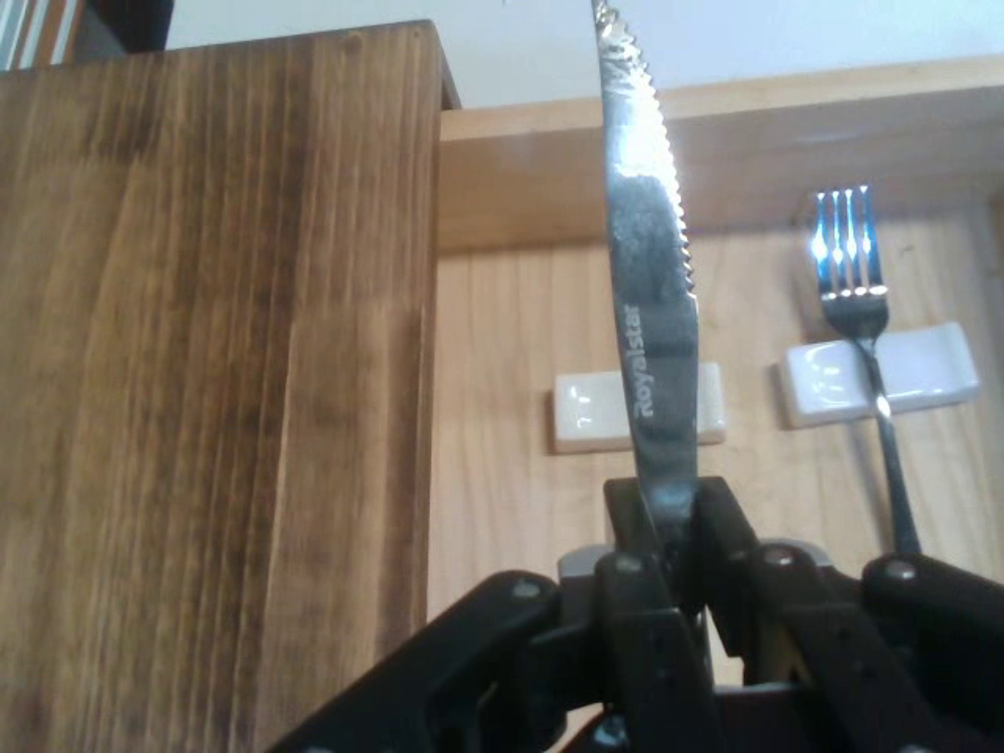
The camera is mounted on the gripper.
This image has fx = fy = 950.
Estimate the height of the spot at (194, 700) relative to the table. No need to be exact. Around 0.00 metres.
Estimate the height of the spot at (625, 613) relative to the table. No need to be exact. Around 0.17 metres.
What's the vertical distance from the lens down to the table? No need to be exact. Around 0.29 metres.
